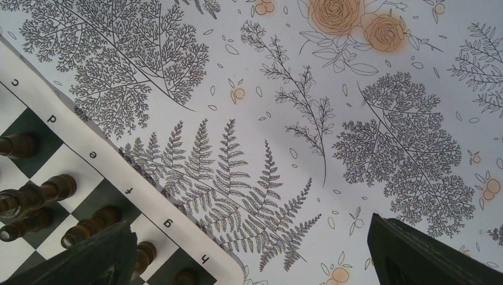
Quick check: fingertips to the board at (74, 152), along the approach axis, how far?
3.4in
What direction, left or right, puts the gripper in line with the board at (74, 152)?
left
